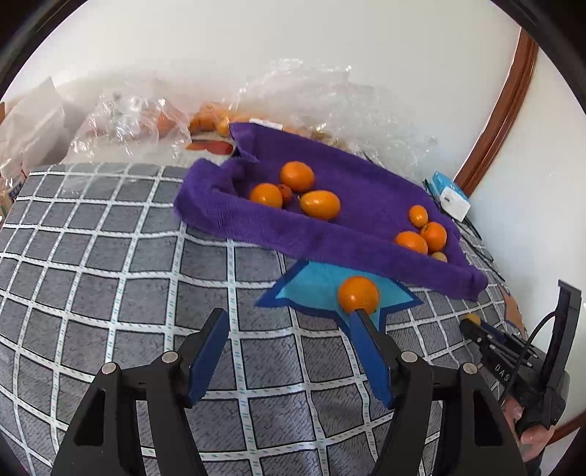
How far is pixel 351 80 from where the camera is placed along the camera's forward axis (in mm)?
344

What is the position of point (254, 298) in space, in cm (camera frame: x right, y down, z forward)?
(-2.4, 3.1, 15.6)

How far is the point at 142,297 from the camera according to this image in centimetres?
12.4

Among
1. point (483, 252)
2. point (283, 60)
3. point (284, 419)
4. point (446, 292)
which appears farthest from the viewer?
point (483, 252)

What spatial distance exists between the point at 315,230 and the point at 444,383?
0.466ft

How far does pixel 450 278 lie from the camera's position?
217 millimetres

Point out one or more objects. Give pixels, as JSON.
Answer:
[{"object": "purple towel", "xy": [348, 227]}]

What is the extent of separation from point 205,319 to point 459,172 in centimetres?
78.6

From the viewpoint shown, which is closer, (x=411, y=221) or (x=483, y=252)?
(x=411, y=221)

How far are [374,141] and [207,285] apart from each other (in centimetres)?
41.1

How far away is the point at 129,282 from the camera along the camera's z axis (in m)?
0.128

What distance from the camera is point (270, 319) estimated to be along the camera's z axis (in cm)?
14.8

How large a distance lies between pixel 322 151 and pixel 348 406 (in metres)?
0.325

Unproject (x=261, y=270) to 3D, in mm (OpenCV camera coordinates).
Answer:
(-21, 13, 174)

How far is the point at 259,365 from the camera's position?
124 mm

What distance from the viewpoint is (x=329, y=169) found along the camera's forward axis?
32.5 cm

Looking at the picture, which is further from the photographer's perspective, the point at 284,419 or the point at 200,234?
the point at 200,234

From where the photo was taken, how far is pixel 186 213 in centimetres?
16.7
